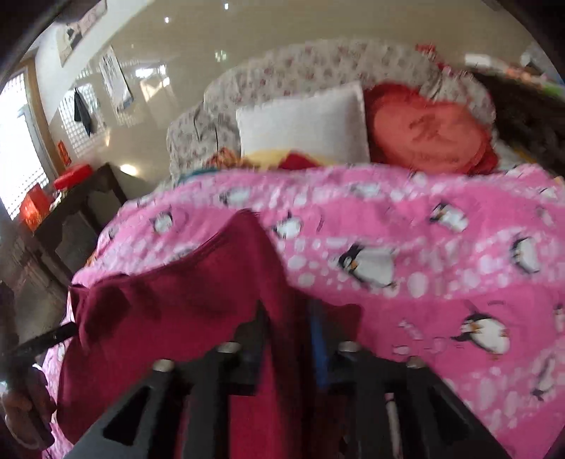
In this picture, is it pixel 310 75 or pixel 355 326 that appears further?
pixel 310 75

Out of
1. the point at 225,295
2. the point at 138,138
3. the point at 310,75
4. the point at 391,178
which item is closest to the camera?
the point at 225,295

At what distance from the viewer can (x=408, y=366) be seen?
2.45 inches

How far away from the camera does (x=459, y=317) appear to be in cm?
12.5

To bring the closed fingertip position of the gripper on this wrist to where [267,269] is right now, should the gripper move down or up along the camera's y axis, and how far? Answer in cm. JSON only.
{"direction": "up", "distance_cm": 2.7}

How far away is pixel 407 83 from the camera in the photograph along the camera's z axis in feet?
1.509

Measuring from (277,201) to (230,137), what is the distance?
0.530 m

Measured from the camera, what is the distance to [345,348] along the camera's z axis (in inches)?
2.90

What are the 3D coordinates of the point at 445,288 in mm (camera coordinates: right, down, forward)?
(139, 32, 148)

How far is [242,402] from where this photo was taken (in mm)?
113

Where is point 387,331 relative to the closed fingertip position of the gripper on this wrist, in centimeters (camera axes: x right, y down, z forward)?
(7.4, 2.1, 0.8)

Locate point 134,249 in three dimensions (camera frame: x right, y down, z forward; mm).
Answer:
(-215, -2, 262)

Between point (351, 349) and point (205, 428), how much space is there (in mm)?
57

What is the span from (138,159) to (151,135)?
24.9 centimetres

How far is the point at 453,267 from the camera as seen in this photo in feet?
0.508

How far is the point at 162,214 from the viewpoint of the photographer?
303mm

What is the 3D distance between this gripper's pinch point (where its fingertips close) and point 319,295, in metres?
0.044

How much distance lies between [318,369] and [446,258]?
0.555 feet

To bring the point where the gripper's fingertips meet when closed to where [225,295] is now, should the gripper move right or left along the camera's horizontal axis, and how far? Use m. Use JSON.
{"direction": "left", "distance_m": 0.046}

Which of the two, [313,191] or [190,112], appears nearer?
[313,191]

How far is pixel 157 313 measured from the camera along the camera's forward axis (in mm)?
173

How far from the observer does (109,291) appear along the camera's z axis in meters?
0.184

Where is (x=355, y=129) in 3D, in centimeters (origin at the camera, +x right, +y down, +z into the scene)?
(19.8, -33.4, 51.2)

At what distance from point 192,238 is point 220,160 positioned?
18.16 inches

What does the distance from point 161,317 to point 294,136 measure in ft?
1.759

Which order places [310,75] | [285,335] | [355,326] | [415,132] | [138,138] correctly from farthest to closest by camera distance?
1. [138,138]
2. [310,75]
3. [415,132]
4. [355,326]
5. [285,335]

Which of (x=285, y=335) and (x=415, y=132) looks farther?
(x=415, y=132)
